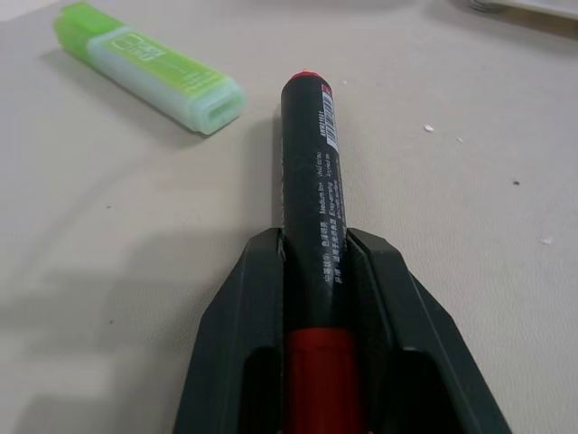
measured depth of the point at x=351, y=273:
0.084 m
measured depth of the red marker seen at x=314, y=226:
0.090 m
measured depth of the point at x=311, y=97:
0.119 m
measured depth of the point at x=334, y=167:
0.105 m
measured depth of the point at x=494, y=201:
0.119 m
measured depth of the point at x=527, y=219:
0.114 m
